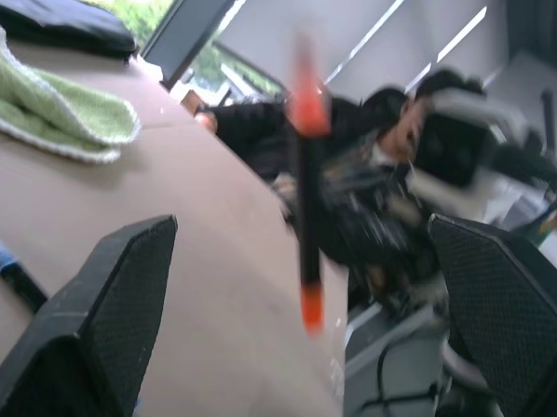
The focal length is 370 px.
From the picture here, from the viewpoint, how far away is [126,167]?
364 mm

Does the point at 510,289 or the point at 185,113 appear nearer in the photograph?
the point at 510,289

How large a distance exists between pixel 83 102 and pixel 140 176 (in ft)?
0.305

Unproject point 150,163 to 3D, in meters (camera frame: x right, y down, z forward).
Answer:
(-0.141, -0.050, 0.403)

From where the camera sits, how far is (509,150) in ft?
0.573

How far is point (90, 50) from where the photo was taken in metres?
0.485

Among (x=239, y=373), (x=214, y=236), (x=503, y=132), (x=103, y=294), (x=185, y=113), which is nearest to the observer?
(x=103, y=294)

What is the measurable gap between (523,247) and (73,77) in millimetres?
474

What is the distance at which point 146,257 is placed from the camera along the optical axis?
0.079 meters

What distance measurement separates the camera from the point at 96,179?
1.038 feet

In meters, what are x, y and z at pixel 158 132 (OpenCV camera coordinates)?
(-0.157, -0.099, 0.479)

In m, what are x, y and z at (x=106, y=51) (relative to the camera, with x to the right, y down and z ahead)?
(-0.242, -0.222, 0.511)

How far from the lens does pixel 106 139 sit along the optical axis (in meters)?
0.345

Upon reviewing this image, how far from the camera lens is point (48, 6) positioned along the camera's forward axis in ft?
1.327

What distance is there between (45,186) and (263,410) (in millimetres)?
230

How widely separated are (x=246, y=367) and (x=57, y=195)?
19.3cm

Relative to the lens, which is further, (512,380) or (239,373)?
(239,373)

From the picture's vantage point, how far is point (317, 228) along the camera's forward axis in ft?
0.583

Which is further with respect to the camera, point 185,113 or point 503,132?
point 185,113

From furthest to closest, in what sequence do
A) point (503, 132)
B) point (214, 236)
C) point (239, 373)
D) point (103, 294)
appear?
point (214, 236) > point (239, 373) > point (503, 132) > point (103, 294)

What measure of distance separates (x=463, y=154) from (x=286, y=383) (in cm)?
23.1

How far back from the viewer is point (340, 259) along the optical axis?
0.648 ft

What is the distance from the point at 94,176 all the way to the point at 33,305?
15.1 cm
